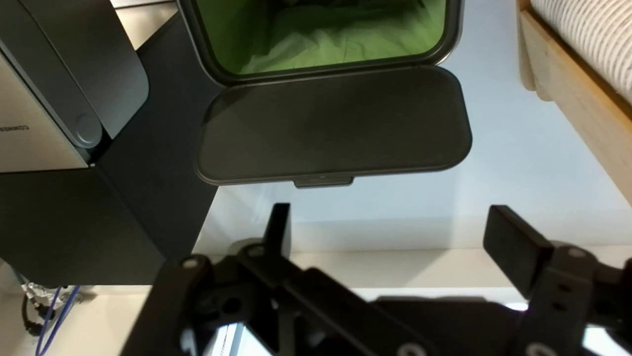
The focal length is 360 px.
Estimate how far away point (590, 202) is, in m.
0.721
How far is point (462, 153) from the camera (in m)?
0.273
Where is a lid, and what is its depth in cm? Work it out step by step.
Location: (314, 132)
Edges: (200, 145), (466, 116)
Size in pixels = √((466 - 200)² + (145 - 116)²) = 268 px
Real size ≈ 22.8 cm
Depth = focal length · real size / size in pixels = 360 · 22.8 / 268 = 30.6 cm
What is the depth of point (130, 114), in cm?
34.8
